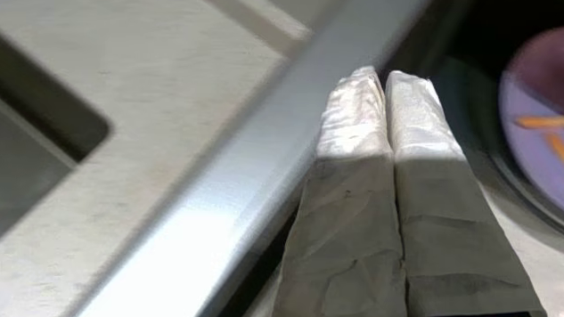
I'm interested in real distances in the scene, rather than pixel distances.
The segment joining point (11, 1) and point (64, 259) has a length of 0.260 meters.
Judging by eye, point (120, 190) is 0.513 meters from the camera.
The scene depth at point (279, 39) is 0.545 meters.
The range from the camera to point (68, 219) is 0.494 meters.
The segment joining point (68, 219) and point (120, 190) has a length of 0.048 meters.
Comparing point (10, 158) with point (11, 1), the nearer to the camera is point (11, 1).
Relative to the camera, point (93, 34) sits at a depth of 0.559 meters.
